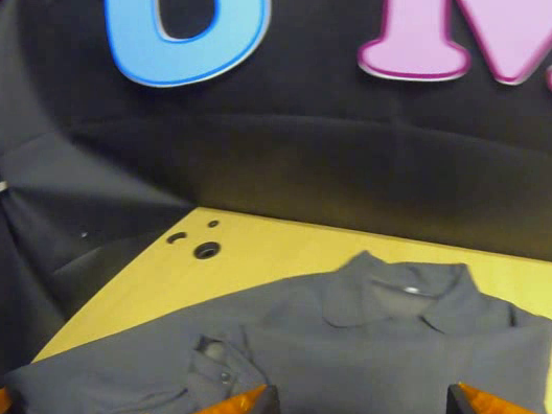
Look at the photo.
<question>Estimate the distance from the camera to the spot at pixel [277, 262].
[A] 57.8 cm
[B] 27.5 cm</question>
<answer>[A]</answer>
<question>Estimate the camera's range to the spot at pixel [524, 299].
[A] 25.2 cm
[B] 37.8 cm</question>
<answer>[B]</answer>
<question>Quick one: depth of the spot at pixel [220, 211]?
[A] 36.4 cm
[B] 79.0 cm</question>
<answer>[B]</answer>
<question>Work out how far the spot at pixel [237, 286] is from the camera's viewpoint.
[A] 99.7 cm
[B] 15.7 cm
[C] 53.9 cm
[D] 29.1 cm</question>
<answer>[C]</answer>
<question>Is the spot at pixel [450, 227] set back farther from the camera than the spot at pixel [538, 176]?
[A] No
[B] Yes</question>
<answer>[B]</answer>
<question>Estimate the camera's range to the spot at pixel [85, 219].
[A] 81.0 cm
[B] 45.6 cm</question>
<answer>[A]</answer>
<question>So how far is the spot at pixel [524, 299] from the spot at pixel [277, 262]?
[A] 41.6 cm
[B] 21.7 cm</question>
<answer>[A]</answer>
